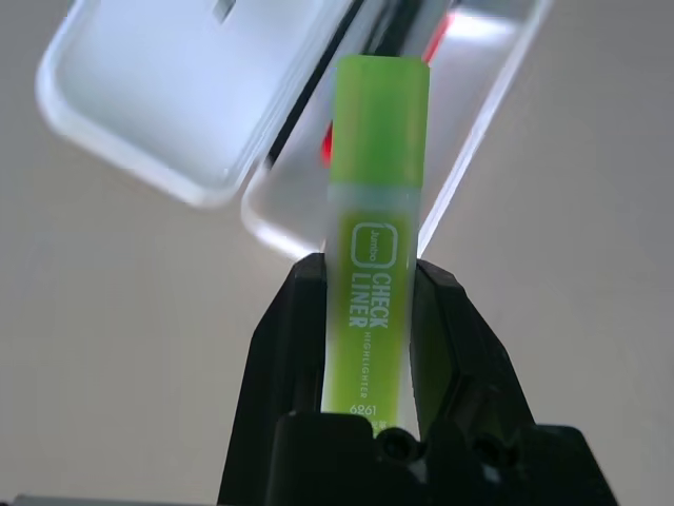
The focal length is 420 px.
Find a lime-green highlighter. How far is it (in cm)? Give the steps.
Location: (374, 221)
Edges: (327, 241), (415, 247)
Size in pixels = √((415 - 327)² + (247 - 241)²) = 88 px
Physical size ≈ 2.3 cm
Distance = focal length × physical size / size in pixels = 420 × 2.3 / 88 = 11.0 cm
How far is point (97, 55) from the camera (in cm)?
14.8
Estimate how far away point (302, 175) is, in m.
0.206
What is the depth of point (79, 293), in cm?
22.8
